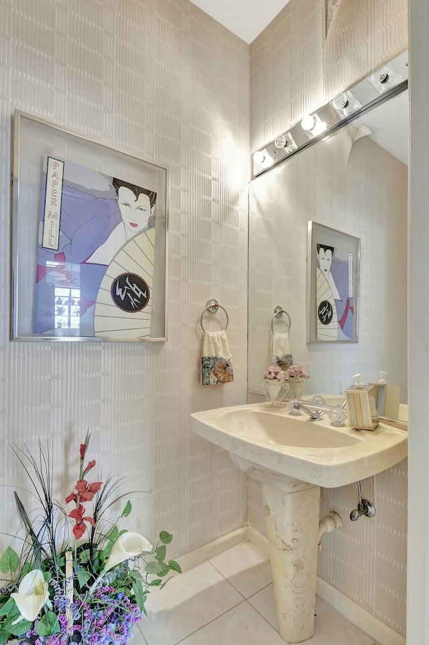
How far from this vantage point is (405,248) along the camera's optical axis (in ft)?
3.49

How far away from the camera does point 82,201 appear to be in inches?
47.6

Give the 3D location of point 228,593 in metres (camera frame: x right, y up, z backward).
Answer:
(0.06, -1.13, -1.34)

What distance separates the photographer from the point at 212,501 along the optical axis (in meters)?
1.56

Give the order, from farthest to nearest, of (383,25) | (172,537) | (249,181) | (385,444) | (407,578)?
(249,181) > (172,537) > (383,25) > (385,444) > (407,578)

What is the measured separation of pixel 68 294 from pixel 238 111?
133cm

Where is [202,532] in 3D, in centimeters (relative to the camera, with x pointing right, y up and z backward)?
(-6, -100, -153)

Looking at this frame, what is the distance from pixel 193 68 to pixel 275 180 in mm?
657

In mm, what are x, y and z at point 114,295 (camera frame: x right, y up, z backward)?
(-399, 109, -1283)

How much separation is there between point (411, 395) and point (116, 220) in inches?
46.0

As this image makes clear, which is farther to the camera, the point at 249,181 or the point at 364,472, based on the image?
the point at 249,181

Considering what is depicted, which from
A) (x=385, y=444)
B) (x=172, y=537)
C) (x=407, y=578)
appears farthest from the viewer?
(x=172, y=537)

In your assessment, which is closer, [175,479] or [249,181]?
[175,479]

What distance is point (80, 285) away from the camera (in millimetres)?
1208

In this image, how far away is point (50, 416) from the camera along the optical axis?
1152 millimetres

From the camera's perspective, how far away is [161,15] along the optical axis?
4.70 feet

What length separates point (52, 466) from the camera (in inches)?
45.4

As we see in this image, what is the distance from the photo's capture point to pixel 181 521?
146 cm

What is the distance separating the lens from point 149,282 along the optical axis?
1.37m

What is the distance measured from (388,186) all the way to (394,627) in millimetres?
1514

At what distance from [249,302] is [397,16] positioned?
3.98 ft

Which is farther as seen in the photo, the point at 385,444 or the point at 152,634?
the point at 152,634

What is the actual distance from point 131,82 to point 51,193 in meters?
0.63
